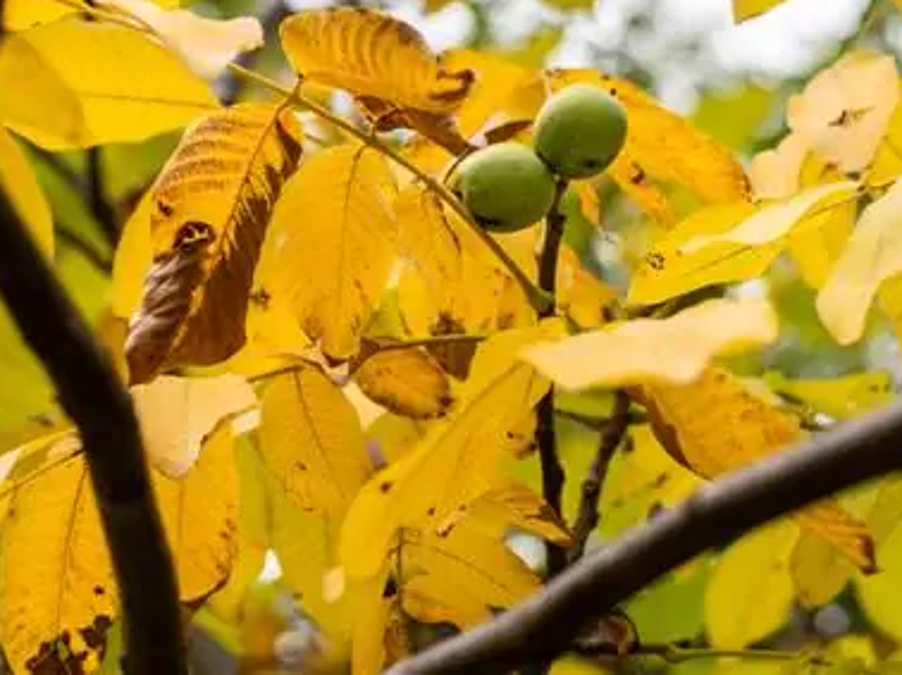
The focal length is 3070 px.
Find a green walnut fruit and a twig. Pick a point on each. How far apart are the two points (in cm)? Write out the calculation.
Green walnut fruit: at (504, 187), depth ≈ 133.8 cm
Twig: at (545, 406), depth ≈ 137.7 cm
Difference across the image ≈ 9.9 cm
Depth difference = 137.7 - 133.8 = 3.9 cm
Total distance = √(difference across the image² + depth difference²) = √(9.9² + 3.9²) = 10.6 cm
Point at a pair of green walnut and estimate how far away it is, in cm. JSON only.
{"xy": [538, 168], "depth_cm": 134.8}
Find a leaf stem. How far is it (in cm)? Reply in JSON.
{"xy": [418, 175], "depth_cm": 134.2}
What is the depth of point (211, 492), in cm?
136.3
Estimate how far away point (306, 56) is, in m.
1.340
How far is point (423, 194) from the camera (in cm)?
138.0
